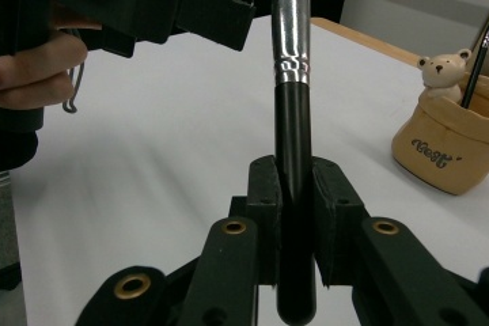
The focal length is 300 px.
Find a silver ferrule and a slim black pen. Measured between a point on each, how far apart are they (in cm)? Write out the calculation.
Silver ferrule: pixel (288, 71), depth ≈ 8.3 cm
Slim black pen: pixel (485, 44), depth ≈ 24.1 cm
Offset across the image ≈ 18.9 cm
Depth offset = 24.1 − 8.3 = 15.8 cm
Distance = √(offset across the image² + depth offset²) = √(18.9² + 15.8²) = 24.6 cm
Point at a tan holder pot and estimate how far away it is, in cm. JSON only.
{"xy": [453, 141], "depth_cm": 22.3}
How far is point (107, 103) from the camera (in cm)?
34.2
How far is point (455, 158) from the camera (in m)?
0.227
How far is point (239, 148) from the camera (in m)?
0.290
